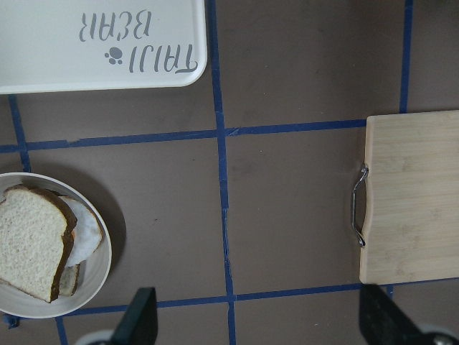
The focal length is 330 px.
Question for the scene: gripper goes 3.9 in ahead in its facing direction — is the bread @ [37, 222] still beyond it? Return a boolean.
true

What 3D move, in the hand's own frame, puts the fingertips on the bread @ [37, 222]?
Go 23.7 cm to the left, 2.5 cm down and 22.4 cm forward.

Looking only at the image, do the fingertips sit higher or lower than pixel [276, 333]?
The fingertips are higher in the image.

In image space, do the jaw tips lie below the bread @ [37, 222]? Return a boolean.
True.

